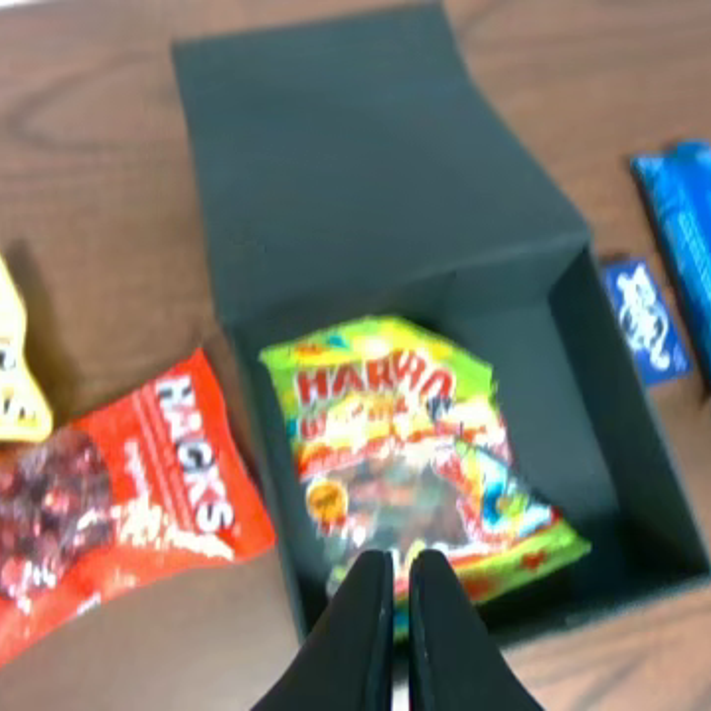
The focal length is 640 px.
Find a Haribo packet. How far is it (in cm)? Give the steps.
Position in the image: (413, 486)
Opposite edges: (385, 317), (462, 583)
Span in pixels = √((462 - 385)² + (583 - 317)²) = 277 px
Physical span ≈ 14.9 cm
Depth = focal length × physical span / span in pixels = 640 × 14.9 / 277 = 34.4 cm
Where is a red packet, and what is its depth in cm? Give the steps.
Position in the image: (109, 506)
Opposite edges: (52, 435), (121, 592)
Span in pixels = √((121 - 52)² + (592 - 435)²) = 171 px
Physical span ≈ 9.0 cm
Depth = focal length × physical span / span in pixels = 640 × 9.0 / 171 = 33.7 cm
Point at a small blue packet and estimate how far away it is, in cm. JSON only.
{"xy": [702, 230], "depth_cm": 40.0}
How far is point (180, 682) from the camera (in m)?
0.336
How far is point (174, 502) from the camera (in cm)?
32.8
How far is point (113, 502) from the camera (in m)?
0.321
